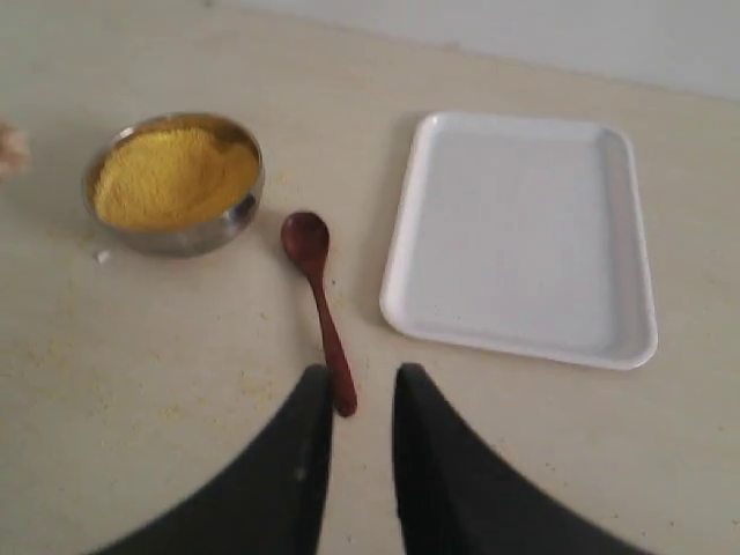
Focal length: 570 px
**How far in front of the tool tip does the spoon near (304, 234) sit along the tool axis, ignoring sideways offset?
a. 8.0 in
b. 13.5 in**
b

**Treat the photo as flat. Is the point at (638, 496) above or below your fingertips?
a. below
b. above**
a

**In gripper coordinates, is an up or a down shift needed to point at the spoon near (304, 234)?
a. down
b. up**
a

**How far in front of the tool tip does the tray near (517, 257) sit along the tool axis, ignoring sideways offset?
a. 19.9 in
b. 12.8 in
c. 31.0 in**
b

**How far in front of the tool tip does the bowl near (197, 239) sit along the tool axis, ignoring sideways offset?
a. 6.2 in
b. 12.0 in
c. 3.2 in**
b

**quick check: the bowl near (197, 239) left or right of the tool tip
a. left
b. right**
a

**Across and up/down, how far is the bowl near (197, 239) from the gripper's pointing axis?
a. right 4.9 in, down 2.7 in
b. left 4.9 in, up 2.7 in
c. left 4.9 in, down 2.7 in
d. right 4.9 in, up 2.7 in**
c

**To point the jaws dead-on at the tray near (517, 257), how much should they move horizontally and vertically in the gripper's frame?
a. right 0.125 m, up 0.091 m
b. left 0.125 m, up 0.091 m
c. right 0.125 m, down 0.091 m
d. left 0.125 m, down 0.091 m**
c

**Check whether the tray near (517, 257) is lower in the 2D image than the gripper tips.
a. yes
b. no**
b

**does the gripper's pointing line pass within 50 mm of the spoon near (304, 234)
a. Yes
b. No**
b

